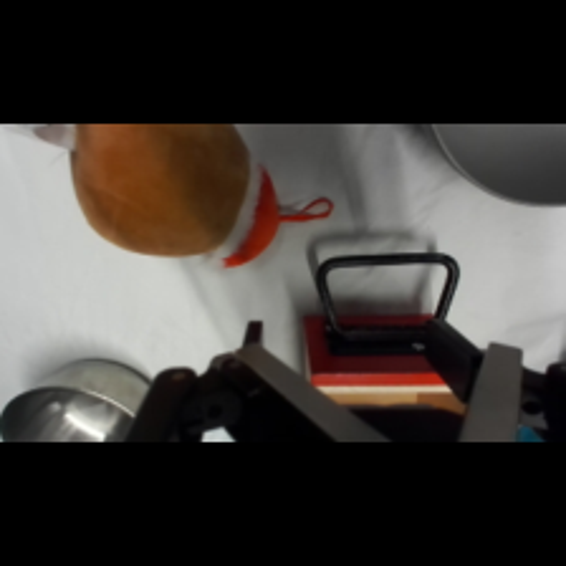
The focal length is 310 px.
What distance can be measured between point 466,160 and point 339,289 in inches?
5.08

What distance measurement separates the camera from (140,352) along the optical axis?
29.5cm

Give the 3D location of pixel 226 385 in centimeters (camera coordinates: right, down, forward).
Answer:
(-2.0, 3.4, 10.4)

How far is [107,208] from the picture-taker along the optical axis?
158mm

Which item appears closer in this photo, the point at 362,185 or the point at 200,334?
the point at 362,185

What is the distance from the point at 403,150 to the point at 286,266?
0.402 feet

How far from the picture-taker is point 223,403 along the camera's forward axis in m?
0.102

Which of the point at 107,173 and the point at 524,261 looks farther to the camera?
the point at 524,261

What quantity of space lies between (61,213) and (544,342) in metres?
0.440

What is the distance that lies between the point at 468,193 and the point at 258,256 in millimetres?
170

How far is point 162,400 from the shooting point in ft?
0.295

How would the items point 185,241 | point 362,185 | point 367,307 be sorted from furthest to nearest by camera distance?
point 367,307 → point 362,185 → point 185,241

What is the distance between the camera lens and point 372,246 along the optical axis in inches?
9.86

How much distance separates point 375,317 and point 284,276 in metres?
0.091

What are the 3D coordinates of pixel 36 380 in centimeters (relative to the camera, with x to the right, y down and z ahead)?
(-24.9, 9.4, 30.8)

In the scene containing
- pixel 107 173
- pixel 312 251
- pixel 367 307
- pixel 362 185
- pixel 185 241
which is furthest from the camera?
pixel 367 307

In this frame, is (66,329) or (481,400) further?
(66,329)

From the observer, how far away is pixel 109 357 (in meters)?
0.297

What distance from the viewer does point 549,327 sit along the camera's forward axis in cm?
28.5

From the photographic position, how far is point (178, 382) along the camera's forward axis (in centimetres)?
9.7

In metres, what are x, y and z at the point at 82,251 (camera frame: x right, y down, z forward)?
(-0.166, -0.029, 0.251)

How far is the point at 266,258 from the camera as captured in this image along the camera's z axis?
0.255 m

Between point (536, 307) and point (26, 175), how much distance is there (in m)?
0.434
